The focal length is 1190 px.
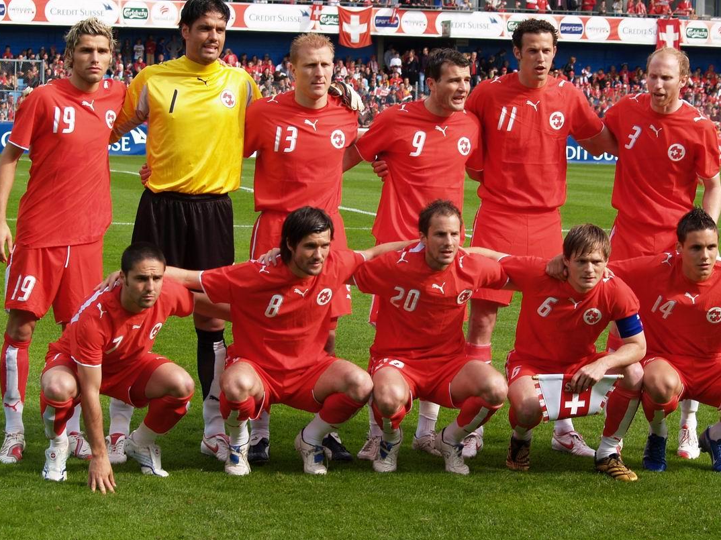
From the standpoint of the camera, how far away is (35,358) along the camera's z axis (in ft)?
27.7

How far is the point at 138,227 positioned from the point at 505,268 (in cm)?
194

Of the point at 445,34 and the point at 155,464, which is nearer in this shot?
the point at 155,464

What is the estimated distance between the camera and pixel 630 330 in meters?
5.76

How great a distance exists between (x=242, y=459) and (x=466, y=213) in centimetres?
1272

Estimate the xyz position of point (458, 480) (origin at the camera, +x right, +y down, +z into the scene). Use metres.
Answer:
(0.47, 1.02, 5.73)

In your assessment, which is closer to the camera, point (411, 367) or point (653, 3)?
point (411, 367)

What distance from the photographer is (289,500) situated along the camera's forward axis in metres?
5.34

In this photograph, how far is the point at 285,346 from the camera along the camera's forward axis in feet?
19.2

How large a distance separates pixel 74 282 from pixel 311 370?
4.26 feet

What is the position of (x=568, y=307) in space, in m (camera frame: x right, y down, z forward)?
(1.03, 0.19, 5.90)

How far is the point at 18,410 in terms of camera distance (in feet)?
19.7

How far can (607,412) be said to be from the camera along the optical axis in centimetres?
596

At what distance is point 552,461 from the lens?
20.2 ft

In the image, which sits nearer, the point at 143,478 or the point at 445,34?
the point at 143,478

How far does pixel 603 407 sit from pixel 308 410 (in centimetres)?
179

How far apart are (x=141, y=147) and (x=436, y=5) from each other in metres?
18.1

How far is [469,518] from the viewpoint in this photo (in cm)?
512

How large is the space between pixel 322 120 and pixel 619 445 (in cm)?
230

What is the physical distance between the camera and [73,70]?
6.00m

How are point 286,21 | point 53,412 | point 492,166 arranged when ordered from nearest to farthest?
point 53,412, point 492,166, point 286,21

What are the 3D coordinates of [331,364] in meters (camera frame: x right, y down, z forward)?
(-0.14, 0.46, 5.85)

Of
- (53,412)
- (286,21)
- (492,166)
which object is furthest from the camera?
(286,21)
